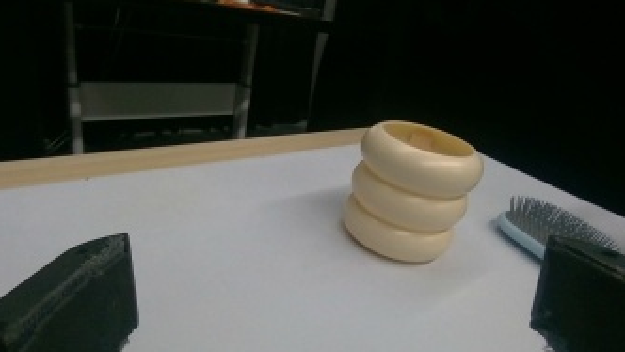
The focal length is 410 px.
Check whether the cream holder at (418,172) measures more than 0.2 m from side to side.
No.

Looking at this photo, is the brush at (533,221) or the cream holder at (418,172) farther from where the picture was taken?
The brush is deeper.

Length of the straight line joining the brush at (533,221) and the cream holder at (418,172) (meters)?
Approximately 0.208 m.

